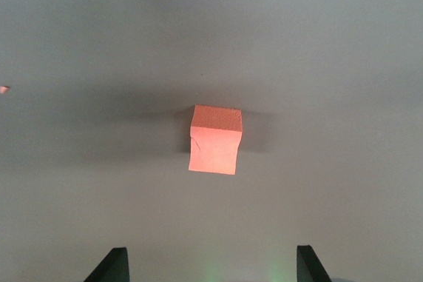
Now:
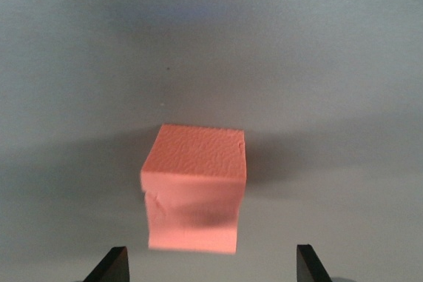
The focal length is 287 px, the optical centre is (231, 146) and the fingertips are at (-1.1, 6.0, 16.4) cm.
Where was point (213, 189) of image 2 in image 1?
[225, 136]
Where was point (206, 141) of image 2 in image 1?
[221, 113]
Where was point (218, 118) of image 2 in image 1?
[226, 103]
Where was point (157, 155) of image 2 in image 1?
[197, 119]
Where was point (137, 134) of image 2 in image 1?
[179, 110]
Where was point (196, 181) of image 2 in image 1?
[217, 132]
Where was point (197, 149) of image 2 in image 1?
[217, 117]
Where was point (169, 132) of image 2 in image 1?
[200, 108]
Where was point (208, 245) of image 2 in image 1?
[220, 169]
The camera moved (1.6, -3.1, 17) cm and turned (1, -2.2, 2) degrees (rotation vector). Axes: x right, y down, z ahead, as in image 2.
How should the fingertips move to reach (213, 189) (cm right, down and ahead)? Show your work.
Same point in image 1: (225, 136)
Lens distortion: small
Corrected for the turn = (225, 136) rotated by (-1, 2.2, -2) degrees = (236, 141)
Disparity in y = 141 − 189 = -48 px
Pixels from centre = 141 − 146 = -5 px
Depth = (focal length × move down − pixels from centre × move ahead) / disparity = (287 × (-3.1) − (-5) × 17) / (-48) = (-889.7 − (-85)) / (-48) = -804.7 / (-48) = 16.8 cm
Right of the camera = (x − centre x) × depth / focal length = (213 − 231) × 16.8 / 287 = -1.1 cm
Down from the camera = (y − centre y) × depth / focal length = (189 − 146) × 16.8 / 287 = 2.5 cm
From the fingertips = (right, down, depth) − fingertips = (-1.1, 2.5, 16.8) − (-1.1, 6.0, 16.4) = (0.0, -3.5, 0.4) cm
Would the fingertips close on that exact spot? no
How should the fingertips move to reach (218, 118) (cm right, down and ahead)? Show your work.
Same point in image 1: (226, 103)
Lens distortion: small, but the point shifts too little to triangulate reliably
Estimated depth ≈ 21.1 cm
Right of the camera = (x − centre x) × depth / focal length = (218 − 231) × 21.1 / 287 = -1.0 cm
Down from the camera = (y − centre y) × depth / focal length = (118 − 146) × 21.1 / 287 = -2.1 cm
From the fingertips = (right, down, depth) − fingertips = (-1.0, -2.1, 21.1) − (-1.1, 6.0, 16.4) = (0.1, -8.1, 4.7) cm
Would the fingertips close on that exact spot? no
